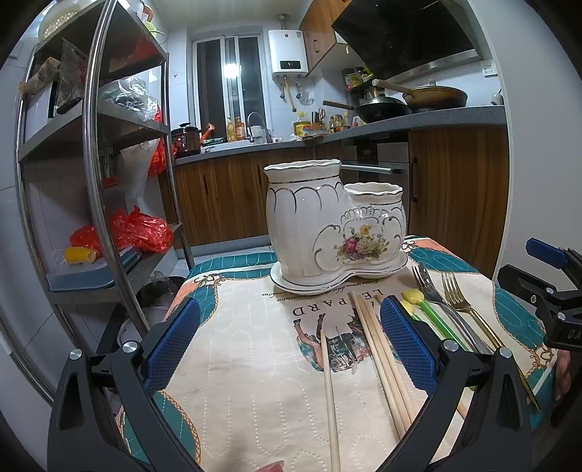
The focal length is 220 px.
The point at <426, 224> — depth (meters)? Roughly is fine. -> 0.63 m
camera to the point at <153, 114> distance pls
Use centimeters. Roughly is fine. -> 53 cm
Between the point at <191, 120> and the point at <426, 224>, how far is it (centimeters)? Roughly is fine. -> 215 cm
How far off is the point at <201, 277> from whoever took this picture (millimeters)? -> 312 mm
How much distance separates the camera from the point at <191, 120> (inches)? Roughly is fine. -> 72 in
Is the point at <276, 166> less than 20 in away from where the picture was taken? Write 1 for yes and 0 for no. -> 1
